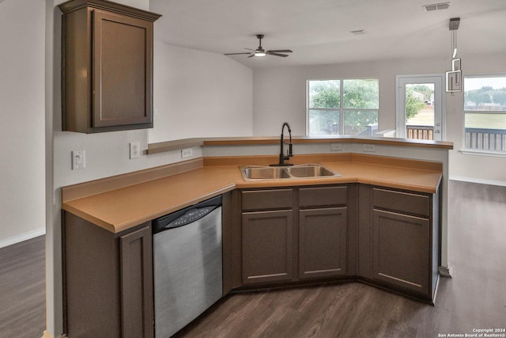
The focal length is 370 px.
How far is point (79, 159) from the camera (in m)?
2.12
